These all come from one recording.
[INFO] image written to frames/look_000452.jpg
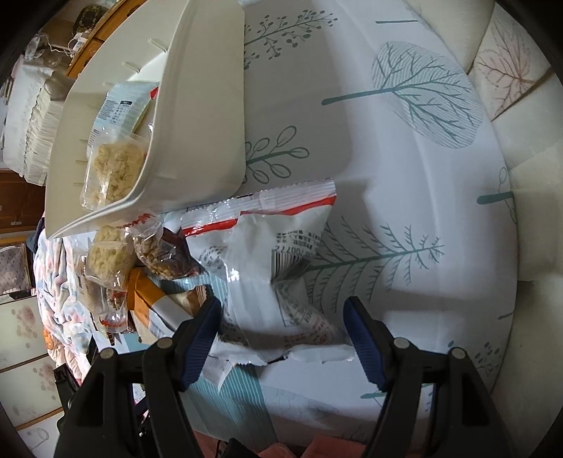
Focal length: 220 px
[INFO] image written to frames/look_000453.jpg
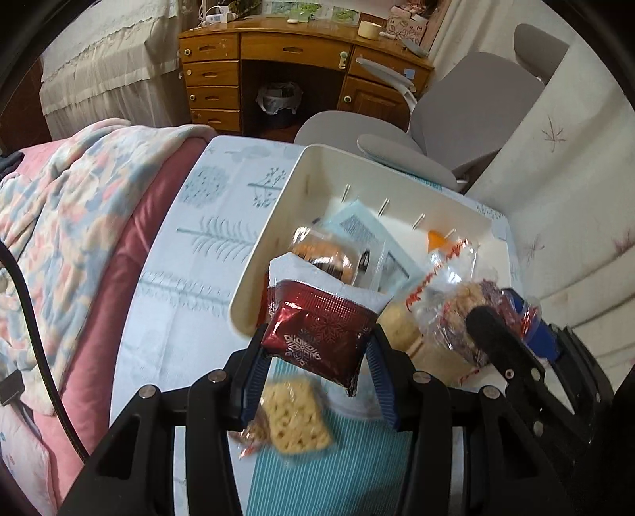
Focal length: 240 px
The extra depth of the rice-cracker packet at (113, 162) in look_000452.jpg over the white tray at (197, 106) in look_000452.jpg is 6.3cm.
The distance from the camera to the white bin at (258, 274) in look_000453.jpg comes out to 23.4cm.
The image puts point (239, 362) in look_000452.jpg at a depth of 12.5cm.
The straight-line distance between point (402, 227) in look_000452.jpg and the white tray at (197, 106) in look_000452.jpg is 13.3cm.
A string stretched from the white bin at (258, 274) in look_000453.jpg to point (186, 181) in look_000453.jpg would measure 23.9cm.
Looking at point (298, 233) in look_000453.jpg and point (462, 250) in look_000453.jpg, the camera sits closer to point (462, 250) in look_000453.jpg.
